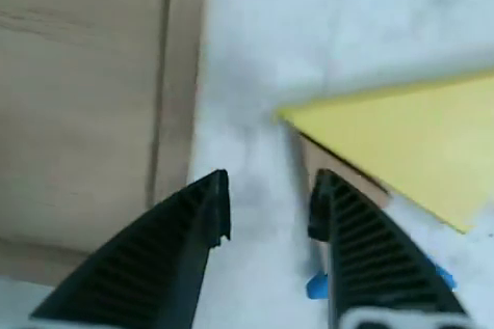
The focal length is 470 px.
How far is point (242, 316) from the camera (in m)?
0.177
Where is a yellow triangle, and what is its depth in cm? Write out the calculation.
Position in the image: (446, 141)
Opposite edges: (428, 83), (453, 225)
Size in the image = sqrt((453 - 428)**2 + (225 - 83)**2) = 144 px
Physical size ~ 4.7 cm
Depth = focal length * physical size / size in the image = 470 * 4.7 / 144 = 15.3 cm
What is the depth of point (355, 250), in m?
0.099
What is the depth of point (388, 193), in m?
0.158
